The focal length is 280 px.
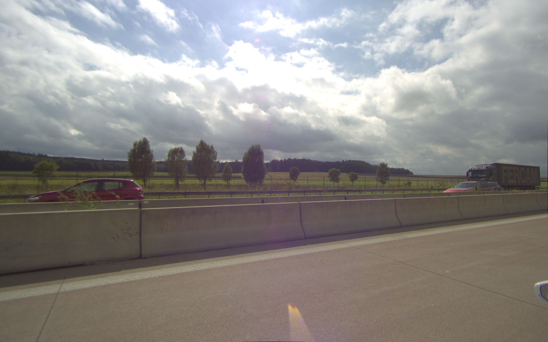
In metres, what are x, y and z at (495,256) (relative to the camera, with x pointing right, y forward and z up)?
(4.11, 5.25, -1.50)

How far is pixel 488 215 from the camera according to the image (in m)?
10.5

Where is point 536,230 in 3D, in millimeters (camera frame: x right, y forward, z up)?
(7404, 7990, -1557)

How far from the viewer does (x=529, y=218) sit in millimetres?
10155

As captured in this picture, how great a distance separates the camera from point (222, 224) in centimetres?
584

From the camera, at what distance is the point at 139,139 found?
2527 inches

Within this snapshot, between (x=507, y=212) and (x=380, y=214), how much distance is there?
736 cm

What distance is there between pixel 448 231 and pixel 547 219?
5490 millimetres

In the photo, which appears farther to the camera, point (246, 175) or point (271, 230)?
point (246, 175)

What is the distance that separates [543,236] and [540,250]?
2.03 metres

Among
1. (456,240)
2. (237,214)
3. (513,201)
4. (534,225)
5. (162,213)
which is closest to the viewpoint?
(162,213)

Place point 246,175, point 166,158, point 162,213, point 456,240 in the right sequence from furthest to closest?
point 246,175 → point 166,158 → point 456,240 → point 162,213

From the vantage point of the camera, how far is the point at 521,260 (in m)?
4.99

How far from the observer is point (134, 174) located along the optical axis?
6353 cm

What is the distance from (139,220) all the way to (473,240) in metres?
7.18

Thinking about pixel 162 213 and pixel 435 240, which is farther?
pixel 435 240

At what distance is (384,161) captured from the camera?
7911 centimetres

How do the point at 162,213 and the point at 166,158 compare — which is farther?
the point at 166,158

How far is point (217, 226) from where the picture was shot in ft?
18.8

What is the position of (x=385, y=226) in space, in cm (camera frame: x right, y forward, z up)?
(310, 798, -146)

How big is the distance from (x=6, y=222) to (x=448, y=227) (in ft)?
31.7

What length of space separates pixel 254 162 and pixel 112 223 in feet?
241

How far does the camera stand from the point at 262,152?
78927mm
